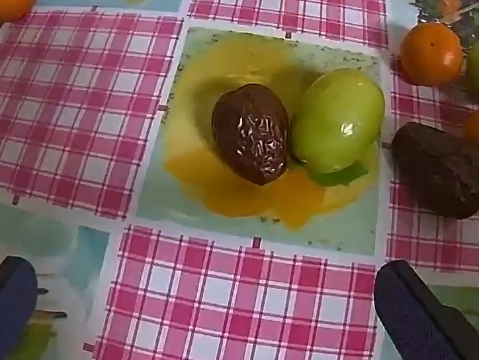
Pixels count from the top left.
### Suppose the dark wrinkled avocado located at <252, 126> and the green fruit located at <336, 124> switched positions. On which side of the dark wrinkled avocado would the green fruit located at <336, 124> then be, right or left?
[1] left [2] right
[1]

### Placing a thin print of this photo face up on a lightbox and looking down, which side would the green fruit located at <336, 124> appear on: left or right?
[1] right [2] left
[1]

